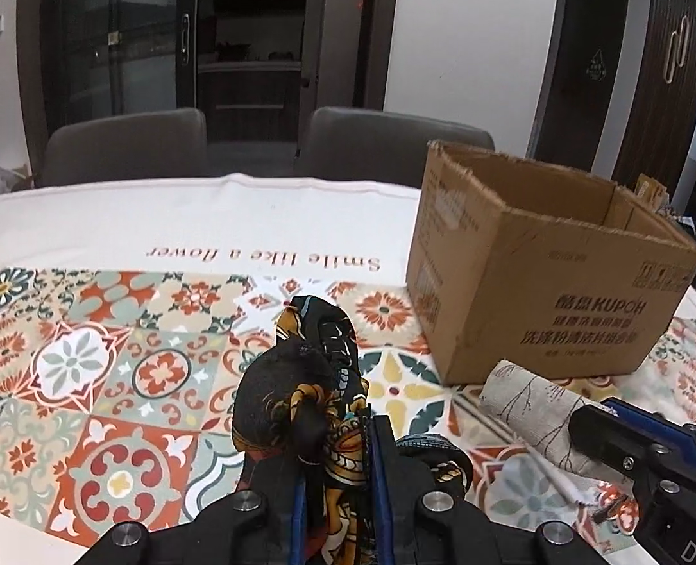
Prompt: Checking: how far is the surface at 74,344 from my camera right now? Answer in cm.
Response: 29.2 cm

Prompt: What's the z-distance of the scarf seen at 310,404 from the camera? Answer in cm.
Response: 9.6 cm

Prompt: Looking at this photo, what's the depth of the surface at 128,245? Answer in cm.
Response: 43.6 cm

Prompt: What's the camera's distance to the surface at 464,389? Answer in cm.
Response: 29.7 cm

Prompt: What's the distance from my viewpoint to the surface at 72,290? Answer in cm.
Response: 35.6 cm

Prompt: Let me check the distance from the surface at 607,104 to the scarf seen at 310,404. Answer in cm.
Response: 315.7 cm

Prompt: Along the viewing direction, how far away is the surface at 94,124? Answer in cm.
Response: 62.0 cm

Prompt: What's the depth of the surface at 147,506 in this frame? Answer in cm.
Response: 18.9 cm

